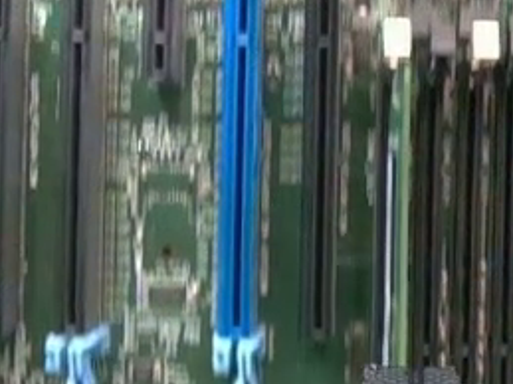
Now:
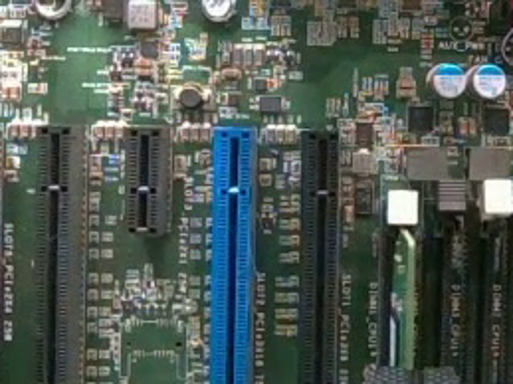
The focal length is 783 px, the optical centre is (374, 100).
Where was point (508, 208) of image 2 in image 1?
[495, 55]
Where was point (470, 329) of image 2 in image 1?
[460, 180]
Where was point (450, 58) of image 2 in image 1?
out of view
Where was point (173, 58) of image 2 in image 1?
out of view
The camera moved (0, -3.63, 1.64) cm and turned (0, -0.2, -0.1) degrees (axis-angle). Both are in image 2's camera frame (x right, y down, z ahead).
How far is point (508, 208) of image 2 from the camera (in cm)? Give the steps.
Same point in image 1: (495, 55)
Lens distortion: small
With the camera's turn undone = (495, 55) rotated by (0, 0.2, 0.1) degrees = (498, 55)
Shift in y = 55 − 208 = -153 px
Pixels from centre = 55 − 100 = -45 px
Depth = (focal length × move down − pixels from centre × move ahead) / shift = (783 × (-3.63) − (-45) × 1.64) / (-153) = (-2842.29 − (-73.8)) / (-153) = -2768.49 / (-153) = 18.1 cm
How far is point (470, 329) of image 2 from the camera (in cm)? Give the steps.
Same point in image 1: (460, 180)
Lens distortion: small
With the camera's turn undone = (460, 180) rotated by (0, 0.2, 0.1) degrees = (463, 180)
Shift in y = 180 − 329 = -149 px
Pixels from centre = 180 − 100 = 80 px
Depth = (focal length × move down − pixels from centre × move ahead) / shift = (783 × (-3.63) − 80 × 1.64) / (-149) = (-2842.29 − 131.2) / (-149) = -2973.49 / (-149) = 20.0 cm
